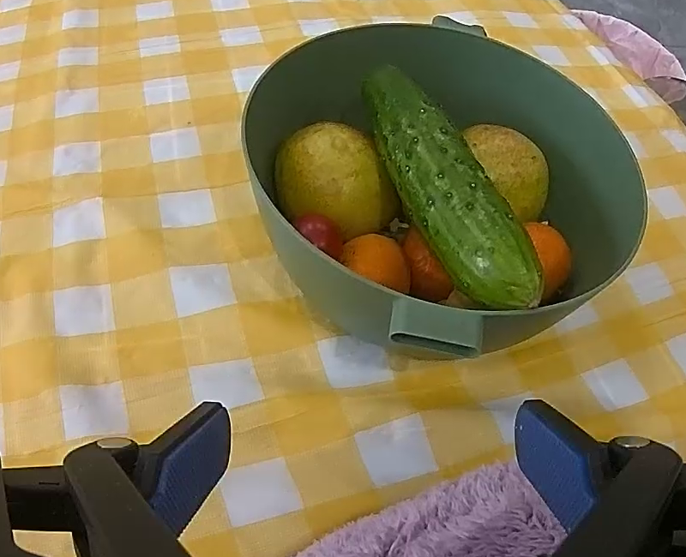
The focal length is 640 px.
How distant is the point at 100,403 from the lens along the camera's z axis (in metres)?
0.267

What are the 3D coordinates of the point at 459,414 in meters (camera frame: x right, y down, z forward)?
(0.052, 0.061, 0.283)

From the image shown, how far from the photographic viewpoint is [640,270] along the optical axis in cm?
34.9

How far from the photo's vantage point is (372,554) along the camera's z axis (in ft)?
0.659

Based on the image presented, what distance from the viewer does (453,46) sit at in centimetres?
33.9

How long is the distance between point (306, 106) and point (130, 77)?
15.5cm

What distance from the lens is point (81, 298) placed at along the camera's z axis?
29.8 centimetres

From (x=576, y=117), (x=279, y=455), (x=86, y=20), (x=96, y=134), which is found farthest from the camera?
(x=86, y=20)

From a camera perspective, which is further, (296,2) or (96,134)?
(296,2)

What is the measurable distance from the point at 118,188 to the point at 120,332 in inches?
3.73

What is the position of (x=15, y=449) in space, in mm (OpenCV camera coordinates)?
(-144, 75, 249)

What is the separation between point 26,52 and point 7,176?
13.4 cm

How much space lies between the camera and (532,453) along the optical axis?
4.87 inches

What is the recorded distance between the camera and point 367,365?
11.56 inches

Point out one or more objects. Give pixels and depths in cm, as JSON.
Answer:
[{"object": "green bowl", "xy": [612, 168], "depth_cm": 30.2}, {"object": "cucumber", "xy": [451, 199], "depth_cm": 26.0}]

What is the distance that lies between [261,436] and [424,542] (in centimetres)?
9.1

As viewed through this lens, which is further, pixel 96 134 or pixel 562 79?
pixel 96 134

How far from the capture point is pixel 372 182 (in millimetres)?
296
